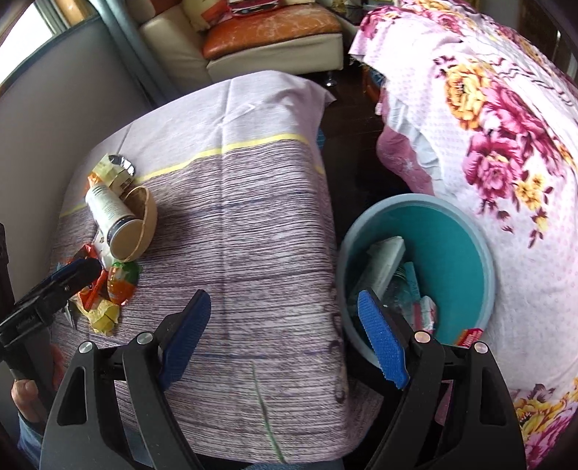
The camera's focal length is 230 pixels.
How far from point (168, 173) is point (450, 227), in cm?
Straight line: 42.4 cm.
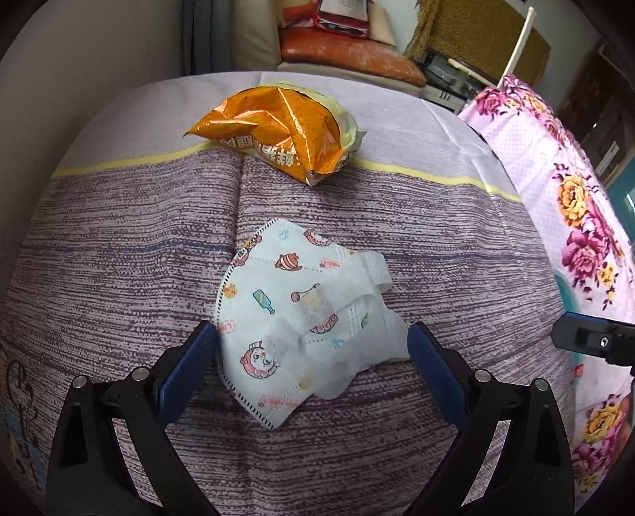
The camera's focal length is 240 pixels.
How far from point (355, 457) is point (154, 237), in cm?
Straight line: 17.1 cm.
